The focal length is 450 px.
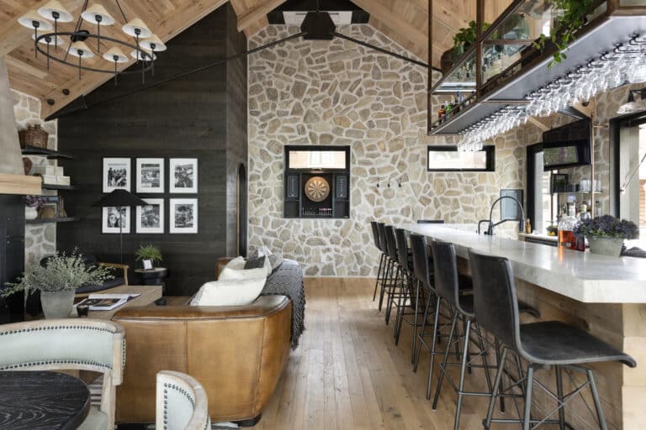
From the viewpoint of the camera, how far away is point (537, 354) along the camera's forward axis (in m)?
1.92

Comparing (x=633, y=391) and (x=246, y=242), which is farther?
(x=246, y=242)

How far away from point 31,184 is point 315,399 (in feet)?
13.0

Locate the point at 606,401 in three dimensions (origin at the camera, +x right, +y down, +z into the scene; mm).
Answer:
(1352, 894, 2133)

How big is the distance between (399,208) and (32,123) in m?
6.09

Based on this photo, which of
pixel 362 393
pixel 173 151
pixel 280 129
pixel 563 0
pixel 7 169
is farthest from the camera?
pixel 280 129

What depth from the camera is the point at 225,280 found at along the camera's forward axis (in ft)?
11.0

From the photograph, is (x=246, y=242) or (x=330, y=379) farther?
(x=246, y=242)

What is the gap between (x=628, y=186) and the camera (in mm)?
5723

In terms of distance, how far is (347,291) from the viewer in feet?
23.8

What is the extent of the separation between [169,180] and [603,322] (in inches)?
233

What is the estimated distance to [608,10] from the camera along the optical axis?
2.05m

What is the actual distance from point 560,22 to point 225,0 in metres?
5.24

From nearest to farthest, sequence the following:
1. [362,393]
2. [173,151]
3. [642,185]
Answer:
[362,393] → [642,185] → [173,151]

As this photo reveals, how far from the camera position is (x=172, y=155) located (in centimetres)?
670

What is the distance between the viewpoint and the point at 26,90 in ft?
19.6

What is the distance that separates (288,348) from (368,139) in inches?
223

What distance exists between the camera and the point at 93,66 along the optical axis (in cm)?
631

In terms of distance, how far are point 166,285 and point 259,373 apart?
14.3 feet

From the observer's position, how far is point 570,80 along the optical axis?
3066 millimetres

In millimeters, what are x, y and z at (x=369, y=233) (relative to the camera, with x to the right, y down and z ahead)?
(895, 363, 8562)

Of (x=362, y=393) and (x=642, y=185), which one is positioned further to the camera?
(x=642, y=185)

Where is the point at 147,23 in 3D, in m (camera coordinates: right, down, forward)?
(-2.41, -2.65, 6.15)
